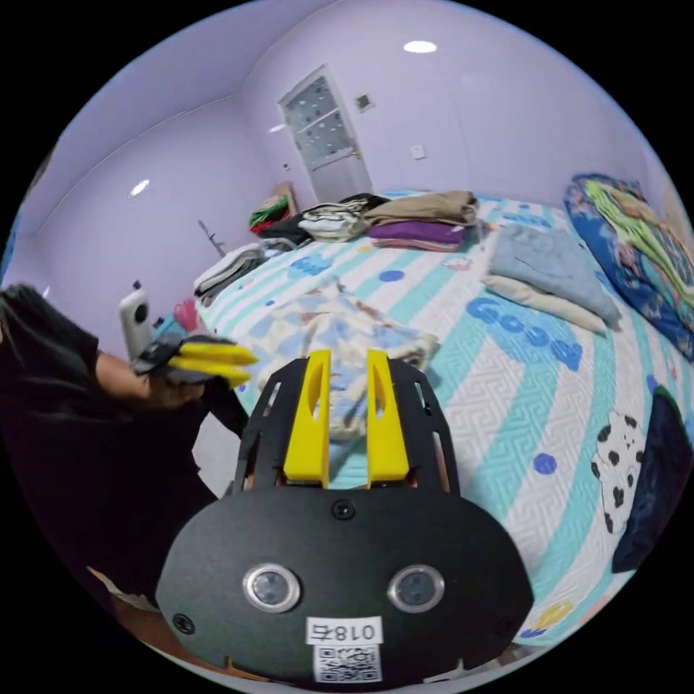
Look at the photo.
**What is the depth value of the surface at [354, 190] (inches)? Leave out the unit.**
66

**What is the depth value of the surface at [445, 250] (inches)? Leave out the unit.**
21

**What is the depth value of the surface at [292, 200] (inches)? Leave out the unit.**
87

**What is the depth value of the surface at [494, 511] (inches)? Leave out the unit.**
6

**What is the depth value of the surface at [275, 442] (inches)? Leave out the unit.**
3

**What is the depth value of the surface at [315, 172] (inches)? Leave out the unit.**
69

